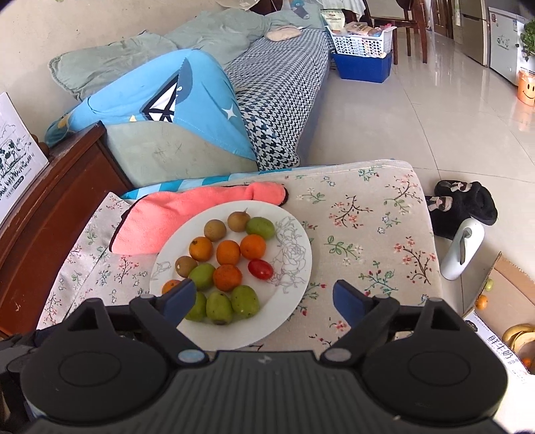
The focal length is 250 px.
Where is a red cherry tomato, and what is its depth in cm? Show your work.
Position in the image: (260, 269)
Opposite edges: (248, 263), (272, 275)
Size in the image = √((272 − 248)² + (275 − 263)²) = 27 px
Actual size ≈ 3.0 cm
Depth = focal length × actual size ÷ size in the image = 250 × 3.0 ÷ 27 = 27.8 cm
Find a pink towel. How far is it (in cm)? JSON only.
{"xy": [187, 214], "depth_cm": 36.1}
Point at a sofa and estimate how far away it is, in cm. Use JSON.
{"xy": [268, 83], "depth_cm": 60.9}
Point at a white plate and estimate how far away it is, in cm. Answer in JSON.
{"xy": [294, 234], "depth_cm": 28.8}
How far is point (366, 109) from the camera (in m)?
1.12
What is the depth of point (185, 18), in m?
1.02
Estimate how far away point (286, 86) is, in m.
0.66
